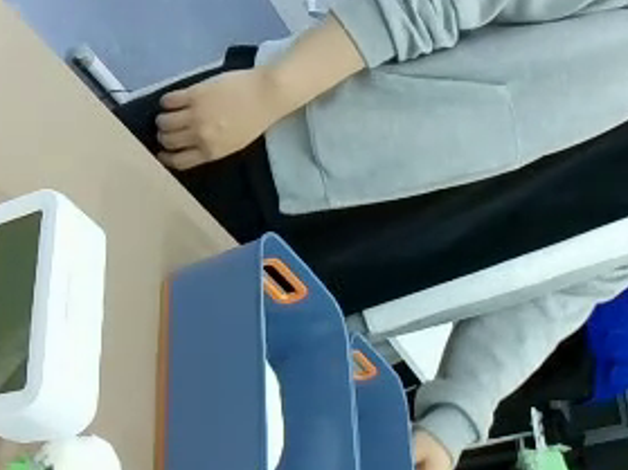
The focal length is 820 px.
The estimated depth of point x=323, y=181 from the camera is 87.3 centimetres.
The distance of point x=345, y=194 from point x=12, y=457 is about 50.7 centimetres.
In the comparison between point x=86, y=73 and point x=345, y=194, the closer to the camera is point x=345, y=194.
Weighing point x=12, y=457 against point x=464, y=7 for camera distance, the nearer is point x=12, y=457.
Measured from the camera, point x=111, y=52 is 233.8 centimetres away.
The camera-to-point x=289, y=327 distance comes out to 80.0 centimetres.
